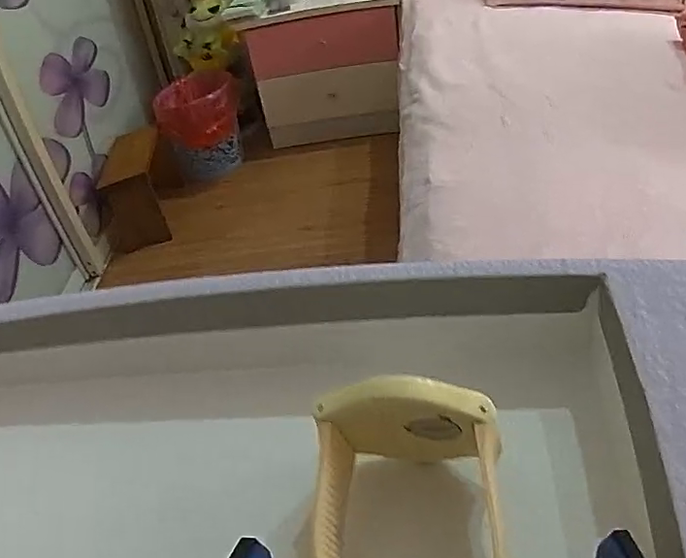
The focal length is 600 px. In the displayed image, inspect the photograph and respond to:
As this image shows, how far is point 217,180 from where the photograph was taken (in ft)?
6.010

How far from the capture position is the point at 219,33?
1788 millimetres

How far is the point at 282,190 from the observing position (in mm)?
1713

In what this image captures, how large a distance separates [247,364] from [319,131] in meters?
1.731

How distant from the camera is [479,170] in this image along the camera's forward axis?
2.769 ft

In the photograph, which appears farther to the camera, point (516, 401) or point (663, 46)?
point (663, 46)

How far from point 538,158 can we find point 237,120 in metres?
1.196

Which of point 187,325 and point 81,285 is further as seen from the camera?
point 81,285

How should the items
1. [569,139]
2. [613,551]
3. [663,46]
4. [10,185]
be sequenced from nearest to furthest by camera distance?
[613,551], [569,139], [663,46], [10,185]

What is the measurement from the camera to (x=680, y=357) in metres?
0.180

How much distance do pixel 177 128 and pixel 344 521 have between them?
1.727 meters

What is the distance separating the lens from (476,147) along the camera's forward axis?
89.1cm

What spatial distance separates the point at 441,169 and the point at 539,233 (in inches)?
7.92

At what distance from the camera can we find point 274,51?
1.699 metres

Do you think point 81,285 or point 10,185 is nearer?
point 10,185

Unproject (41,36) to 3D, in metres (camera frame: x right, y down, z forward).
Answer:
(-0.811, -0.672, 1.358)

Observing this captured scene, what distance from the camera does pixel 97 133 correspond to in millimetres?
1658

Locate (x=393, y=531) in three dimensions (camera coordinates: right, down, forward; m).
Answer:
(0.013, 0.069, 0.153)

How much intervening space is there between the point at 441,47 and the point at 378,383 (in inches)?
48.07

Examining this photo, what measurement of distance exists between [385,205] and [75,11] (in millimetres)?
1099

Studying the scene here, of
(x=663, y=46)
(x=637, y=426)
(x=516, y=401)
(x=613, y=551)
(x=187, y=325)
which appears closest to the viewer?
(x=613, y=551)

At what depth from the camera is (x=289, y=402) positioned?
0.193 m

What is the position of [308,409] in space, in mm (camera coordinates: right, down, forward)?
(-12, 41, 190)
